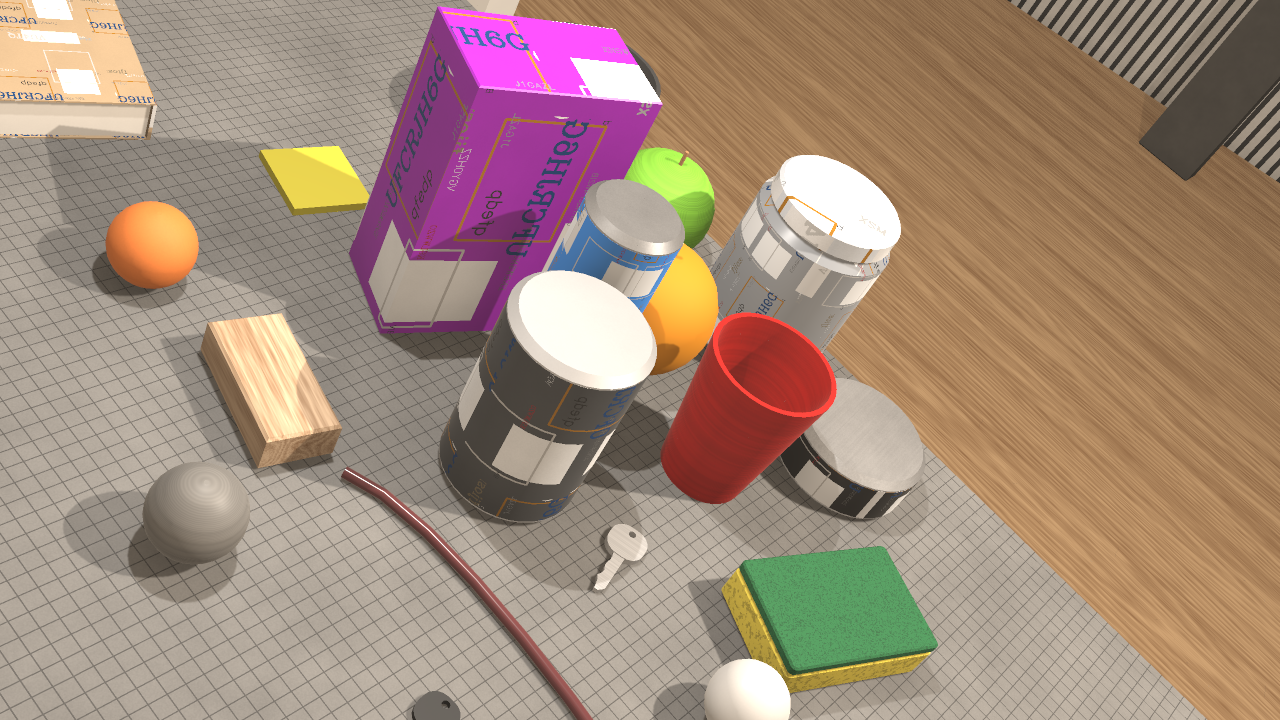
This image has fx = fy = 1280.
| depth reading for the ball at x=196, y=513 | 51.6 cm |
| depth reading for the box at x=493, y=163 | 61.6 cm |
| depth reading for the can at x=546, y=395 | 56.7 cm |
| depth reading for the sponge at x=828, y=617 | 63.7 cm |
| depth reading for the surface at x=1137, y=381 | 270.7 cm |
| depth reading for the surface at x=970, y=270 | 273.4 cm |
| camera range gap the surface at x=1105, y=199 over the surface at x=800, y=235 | 255.1 cm |
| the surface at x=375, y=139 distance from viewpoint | 79.3 cm |
